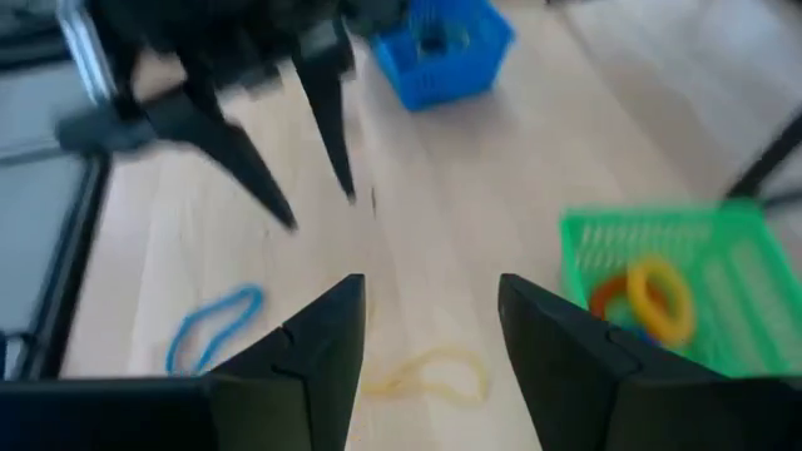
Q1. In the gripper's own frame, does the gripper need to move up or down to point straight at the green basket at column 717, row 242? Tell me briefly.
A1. Move the gripper down.

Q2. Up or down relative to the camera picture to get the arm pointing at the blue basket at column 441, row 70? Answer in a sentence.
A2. In the wrist camera image, pointing straight at the blue basket at column 441, row 70 requires the gripper to move up.

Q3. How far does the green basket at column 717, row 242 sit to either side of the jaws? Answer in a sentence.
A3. Relative to the jaws, the side-to-side position of the green basket at column 717, row 242 is 0.184 m to the right.

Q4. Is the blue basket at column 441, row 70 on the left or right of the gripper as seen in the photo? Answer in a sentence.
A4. To bring the tool in line with the blue basket at column 441, row 70, nudge it right.

